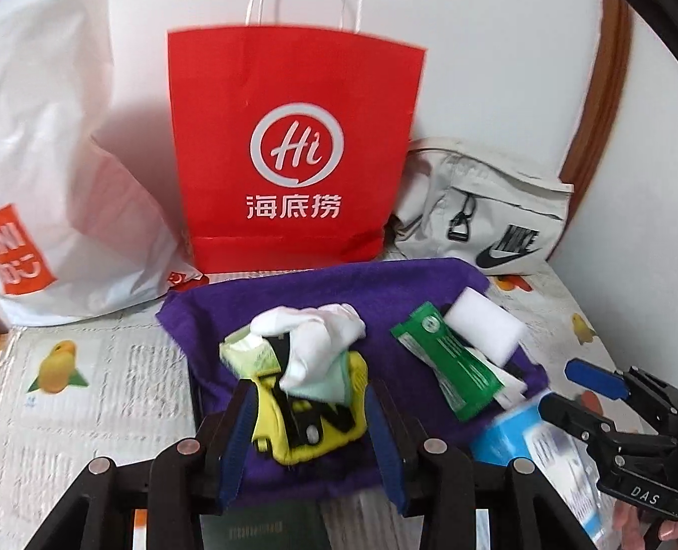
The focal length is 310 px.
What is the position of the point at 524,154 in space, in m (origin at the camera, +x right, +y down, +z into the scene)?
(0.361, -0.242, 0.489)

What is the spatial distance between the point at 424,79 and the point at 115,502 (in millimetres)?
494

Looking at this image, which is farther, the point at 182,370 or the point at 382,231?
the point at 382,231

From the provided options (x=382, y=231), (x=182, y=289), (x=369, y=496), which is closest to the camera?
(x=369, y=496)

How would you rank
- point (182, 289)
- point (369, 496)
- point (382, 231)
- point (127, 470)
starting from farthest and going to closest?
1. point (382, 231)
2. point (182, 289)
3. point (369, 496)
4. point (127, 470)

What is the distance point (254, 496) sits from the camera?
0.15 m

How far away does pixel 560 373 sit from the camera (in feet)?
1.06

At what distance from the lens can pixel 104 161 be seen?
19.1 centimetres

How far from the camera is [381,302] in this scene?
13.70 inches

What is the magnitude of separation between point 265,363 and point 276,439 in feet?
0.23

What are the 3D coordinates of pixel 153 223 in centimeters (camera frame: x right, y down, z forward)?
(-18.6, -5.7, 27.2)

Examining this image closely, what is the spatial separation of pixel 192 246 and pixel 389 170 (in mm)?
228

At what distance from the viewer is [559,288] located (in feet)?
1.57

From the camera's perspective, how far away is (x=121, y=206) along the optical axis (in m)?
0.22

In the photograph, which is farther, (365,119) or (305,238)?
(305,238)

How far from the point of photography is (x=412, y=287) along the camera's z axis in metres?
0.37

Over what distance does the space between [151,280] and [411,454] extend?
30.1 cm

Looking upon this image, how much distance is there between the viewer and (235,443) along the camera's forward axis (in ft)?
0.26

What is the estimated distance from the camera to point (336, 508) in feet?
0.61

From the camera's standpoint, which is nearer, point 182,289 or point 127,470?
point 127,470

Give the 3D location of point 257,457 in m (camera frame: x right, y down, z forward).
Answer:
(-0.060, 0.139, 0.199)

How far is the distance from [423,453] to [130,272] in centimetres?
29.5

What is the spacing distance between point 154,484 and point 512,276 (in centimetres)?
53.4
